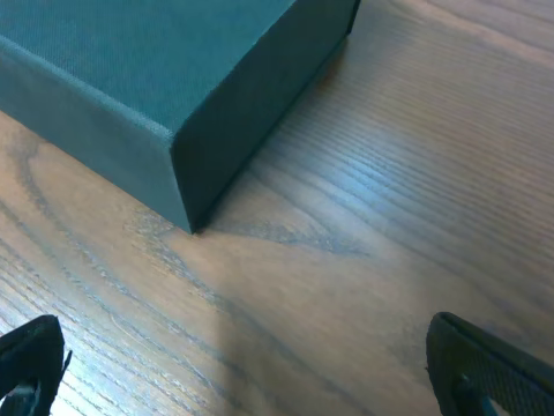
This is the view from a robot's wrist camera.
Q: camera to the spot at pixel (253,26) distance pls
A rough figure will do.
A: 14 cm
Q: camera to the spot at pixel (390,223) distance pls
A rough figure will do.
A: 20 cm
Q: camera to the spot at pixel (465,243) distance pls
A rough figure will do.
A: 20 cm
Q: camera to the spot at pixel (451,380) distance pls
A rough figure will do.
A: 9 cm
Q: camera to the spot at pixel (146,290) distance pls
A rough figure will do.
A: 18 cm
